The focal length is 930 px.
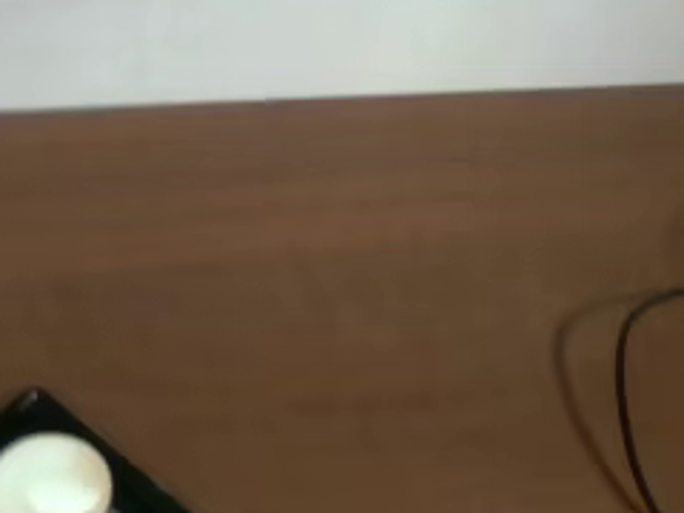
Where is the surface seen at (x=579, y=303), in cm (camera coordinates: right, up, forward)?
(14.4, -2.9, 57.9)

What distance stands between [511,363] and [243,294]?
0.514 ft

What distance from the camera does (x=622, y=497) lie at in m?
0.48

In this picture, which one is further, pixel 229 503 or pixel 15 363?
pixel 15 363

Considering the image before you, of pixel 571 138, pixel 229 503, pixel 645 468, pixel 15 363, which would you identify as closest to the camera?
pixel 229 503

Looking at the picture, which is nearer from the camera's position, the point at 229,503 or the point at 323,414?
the point at 229,503

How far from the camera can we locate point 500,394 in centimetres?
51.7

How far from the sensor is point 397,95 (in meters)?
0.70

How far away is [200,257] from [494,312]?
0.18m

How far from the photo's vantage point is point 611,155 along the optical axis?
698 mm

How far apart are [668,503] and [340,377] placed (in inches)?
7.04

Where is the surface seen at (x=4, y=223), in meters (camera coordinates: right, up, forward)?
(-0.199, 0.019, 0.529)

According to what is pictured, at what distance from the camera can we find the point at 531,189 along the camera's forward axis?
651 millimetres

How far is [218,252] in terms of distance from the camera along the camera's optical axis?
0.55 m

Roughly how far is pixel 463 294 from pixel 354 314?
72mm

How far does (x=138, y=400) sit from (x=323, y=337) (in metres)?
0.11

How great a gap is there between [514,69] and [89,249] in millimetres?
361

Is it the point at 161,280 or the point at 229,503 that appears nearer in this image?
the point at 229,503

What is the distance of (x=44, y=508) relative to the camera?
40.7 cm

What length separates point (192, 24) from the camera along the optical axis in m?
0.59

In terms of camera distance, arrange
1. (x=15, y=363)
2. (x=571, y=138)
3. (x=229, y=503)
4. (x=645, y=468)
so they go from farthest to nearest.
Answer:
1. (x=571, y=138)
2. (x=645, y=468)
3. (x=15, y=363)
4. (x=229, y=503)

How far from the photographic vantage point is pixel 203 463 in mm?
448

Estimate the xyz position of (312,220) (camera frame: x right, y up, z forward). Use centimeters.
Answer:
(-2.0, 2.2, 58.4)
